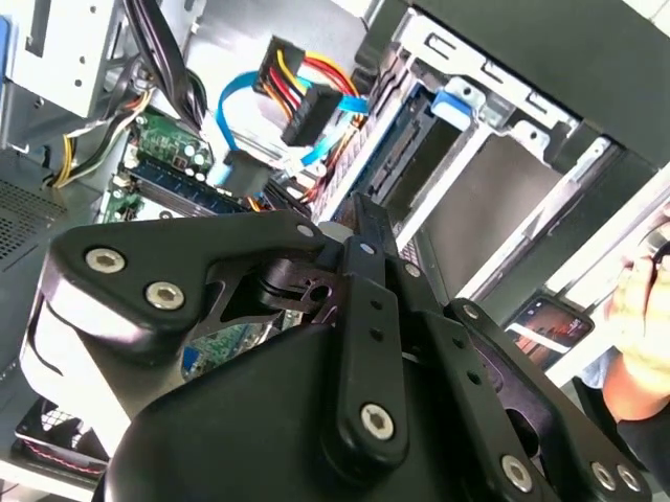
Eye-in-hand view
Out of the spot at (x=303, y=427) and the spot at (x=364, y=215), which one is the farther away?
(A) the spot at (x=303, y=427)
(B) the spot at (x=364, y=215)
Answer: (B) the spot at (x=364, y=215)
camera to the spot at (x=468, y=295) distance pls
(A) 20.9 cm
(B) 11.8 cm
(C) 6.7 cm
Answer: (A) 20.9 cm
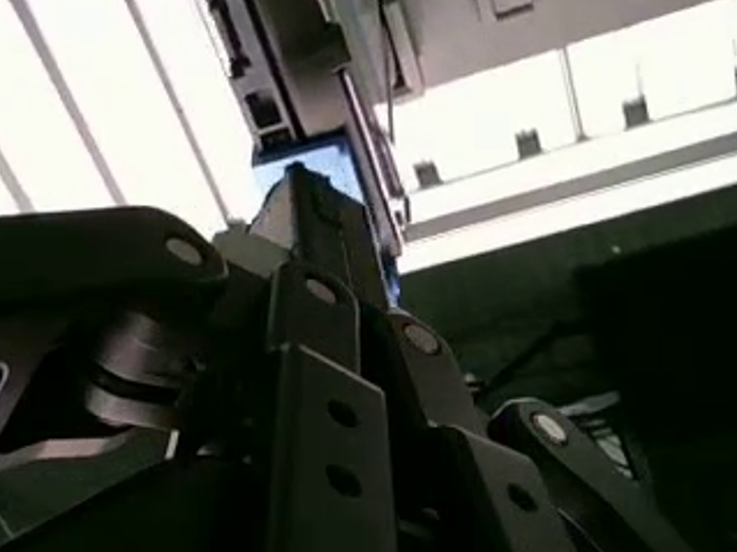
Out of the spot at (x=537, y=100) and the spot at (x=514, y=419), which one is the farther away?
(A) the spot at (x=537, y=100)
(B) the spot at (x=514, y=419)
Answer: (A) the spot at (x=537, y=100)
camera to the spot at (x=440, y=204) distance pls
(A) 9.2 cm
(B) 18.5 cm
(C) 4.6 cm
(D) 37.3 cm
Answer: (D) 37.3 cm
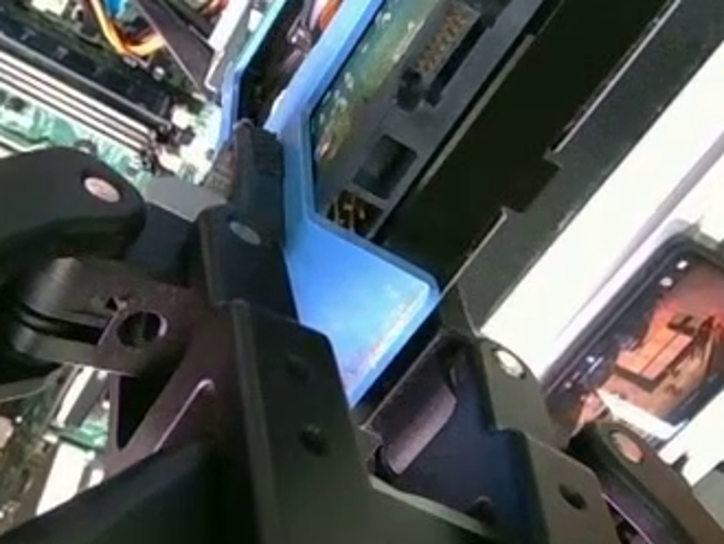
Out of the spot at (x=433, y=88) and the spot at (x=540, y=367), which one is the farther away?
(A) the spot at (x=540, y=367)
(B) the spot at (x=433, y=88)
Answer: (A) the spot at (x=540, y=367)
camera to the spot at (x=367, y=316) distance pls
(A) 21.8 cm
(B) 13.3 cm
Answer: (B) 13.3 cm
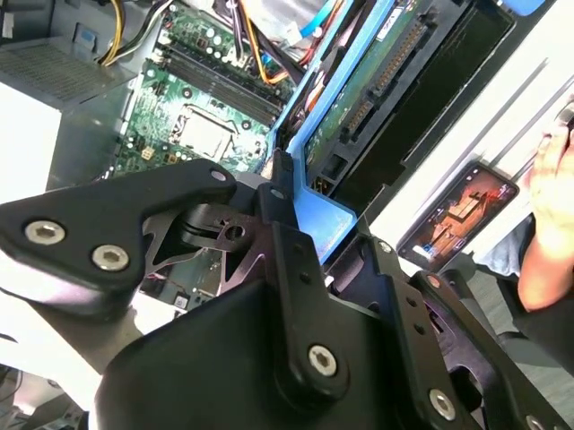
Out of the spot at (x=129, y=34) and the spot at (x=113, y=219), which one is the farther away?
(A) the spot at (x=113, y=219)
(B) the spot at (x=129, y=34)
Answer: (B) the spot at (x=129, y=34)
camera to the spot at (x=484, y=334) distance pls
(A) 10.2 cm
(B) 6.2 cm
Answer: (A) 10.2 cm
